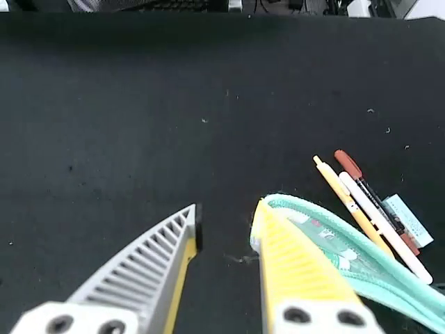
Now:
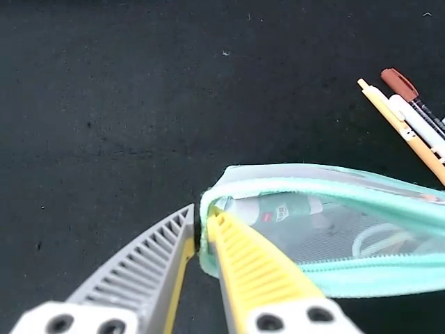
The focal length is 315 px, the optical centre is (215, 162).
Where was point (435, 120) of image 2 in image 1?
[376, 197]
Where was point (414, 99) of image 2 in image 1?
[360, 178]
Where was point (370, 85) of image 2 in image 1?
[324, 162]
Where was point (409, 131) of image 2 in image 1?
[353, 204]
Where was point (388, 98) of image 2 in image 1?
[337, 174]
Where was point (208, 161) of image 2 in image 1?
hidden
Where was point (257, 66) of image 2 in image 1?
[231, 134]
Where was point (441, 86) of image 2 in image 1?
[381, 170]
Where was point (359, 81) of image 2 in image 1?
[315, 157]
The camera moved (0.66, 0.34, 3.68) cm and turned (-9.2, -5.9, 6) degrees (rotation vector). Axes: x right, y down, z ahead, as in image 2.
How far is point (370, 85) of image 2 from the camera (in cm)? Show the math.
In image 1: (324, 162)
Lens distortion: small
With the camera's turn undone = (324, 162) rotated by (9.2, 5.9, -6) degrees = (361, 96)
Disparity in y = 96 - 85 = 11 px
Pixels from centre = 96 - 162 = -66 px
Depth = (focal length * move down - pixels from centre * move ahead) / disparity = (315 * 0.34 - (-66) * 3.68) / 11 = (107.1 - (-242.88)) / 11 = 349.98 / 11 = 31.8 cm
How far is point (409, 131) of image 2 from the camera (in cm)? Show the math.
In image 1: (353, 204)
Lens distortion: small
With the camera's turn undone = (353, 204) rotated by (9.2, 5.9, -6) degrees = (394, 137)
Disparity in x = 394 - 409 = -15 px
Pixels from centre = 394 - 215 = 179 px
Depth = (focal length * move right - pixels from centre * move ahead) / disparity = (315 * 0.66 - 179 * 3.68) / (-15) = (207.9 - 658.72) / (-15) = -450.82 / (-15) = 30.1 cm
